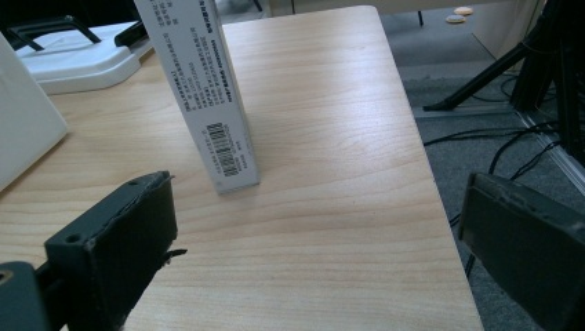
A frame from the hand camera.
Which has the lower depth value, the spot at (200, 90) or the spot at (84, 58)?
The spot at (200, 90)

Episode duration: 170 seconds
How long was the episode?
170 seconds

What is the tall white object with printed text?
A narrow box

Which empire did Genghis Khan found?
The Mongol Empire

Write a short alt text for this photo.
A gripper's dark fingers reach over a wooden table toward an upright printed package.

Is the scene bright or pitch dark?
Bright

